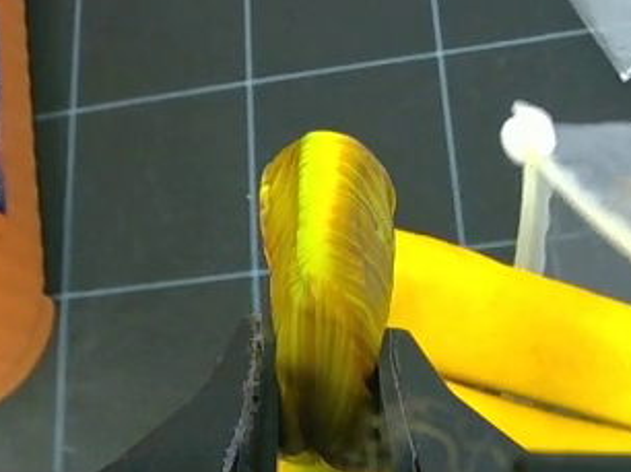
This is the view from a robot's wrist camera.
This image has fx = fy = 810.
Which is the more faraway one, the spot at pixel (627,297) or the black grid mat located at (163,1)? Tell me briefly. That would be the black grid mat located at (163,1).
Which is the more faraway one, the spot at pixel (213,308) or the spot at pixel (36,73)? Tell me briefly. That would be the spot at pixel (36,73).
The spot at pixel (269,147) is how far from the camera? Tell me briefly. The spot at pixel (269,147) sits about 428mm away.
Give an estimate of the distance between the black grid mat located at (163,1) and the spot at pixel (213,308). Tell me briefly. Straight line: 187mm.
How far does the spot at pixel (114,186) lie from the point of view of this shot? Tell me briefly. I'd say 441mm.
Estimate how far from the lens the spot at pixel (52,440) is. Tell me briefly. Approximately 405mm.
